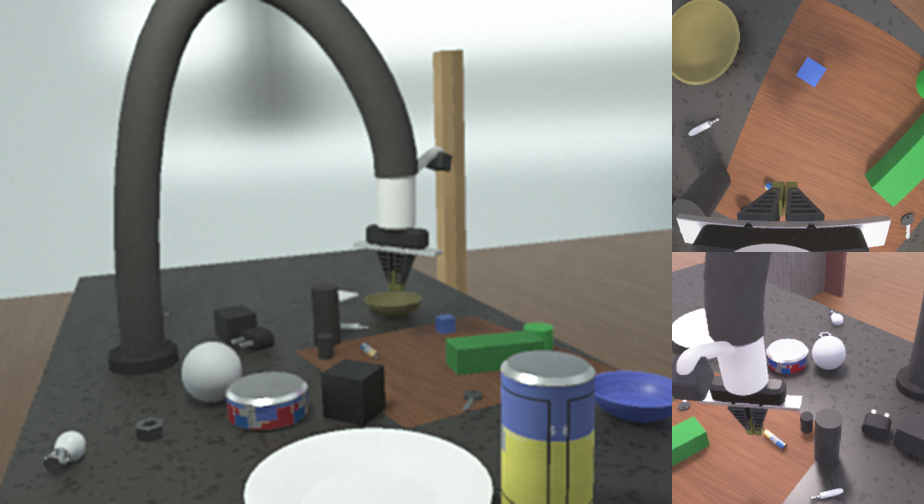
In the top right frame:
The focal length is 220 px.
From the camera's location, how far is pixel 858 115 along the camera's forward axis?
0.756 ft

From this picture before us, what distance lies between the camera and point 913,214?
263 millimetres

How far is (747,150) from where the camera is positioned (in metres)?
0.243

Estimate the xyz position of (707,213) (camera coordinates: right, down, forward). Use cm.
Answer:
(-8.5, 8.3, 18.2)

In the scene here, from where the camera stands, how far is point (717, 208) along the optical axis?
0.873 ft

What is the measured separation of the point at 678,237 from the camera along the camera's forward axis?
0.938 feet

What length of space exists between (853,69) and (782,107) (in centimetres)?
8.6

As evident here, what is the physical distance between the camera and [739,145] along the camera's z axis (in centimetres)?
24.2

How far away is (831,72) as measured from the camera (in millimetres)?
220

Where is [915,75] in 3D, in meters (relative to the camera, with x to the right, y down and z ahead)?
(0.134, -0.057, 0.217)

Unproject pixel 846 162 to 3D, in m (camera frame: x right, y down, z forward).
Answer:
(0.056, 0.042, 0.244)

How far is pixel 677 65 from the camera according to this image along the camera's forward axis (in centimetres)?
20.6

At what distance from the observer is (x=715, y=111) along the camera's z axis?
23.3cm
